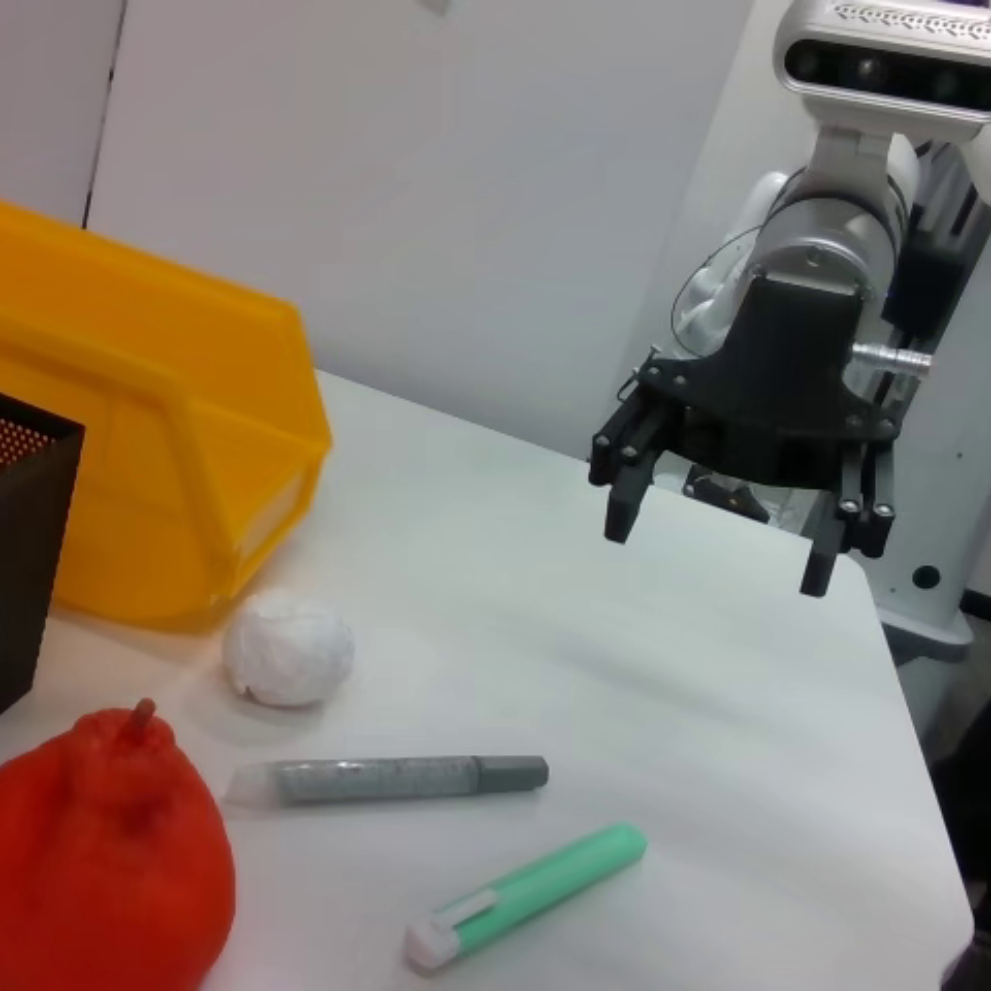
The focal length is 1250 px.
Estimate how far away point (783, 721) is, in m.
0.626
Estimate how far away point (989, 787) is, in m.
1.513
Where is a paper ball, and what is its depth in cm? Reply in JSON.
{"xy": [290, 649], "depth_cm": 48.6}
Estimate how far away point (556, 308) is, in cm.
89.6
